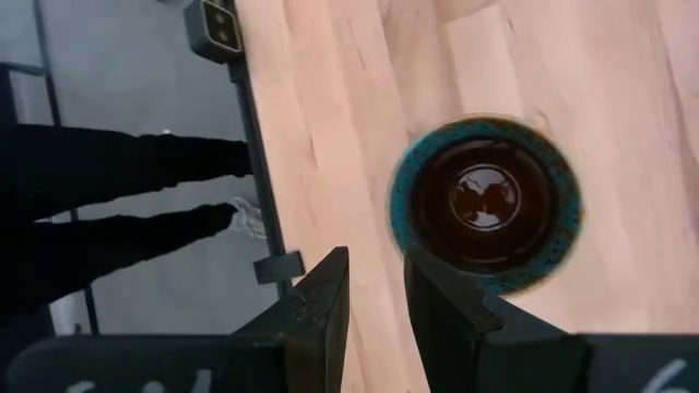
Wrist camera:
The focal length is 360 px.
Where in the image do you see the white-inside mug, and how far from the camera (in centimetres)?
Not in the image
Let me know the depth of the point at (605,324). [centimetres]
25.9cm
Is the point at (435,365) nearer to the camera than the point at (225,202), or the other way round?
The point at (435,365)
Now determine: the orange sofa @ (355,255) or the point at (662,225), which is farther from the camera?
Not found
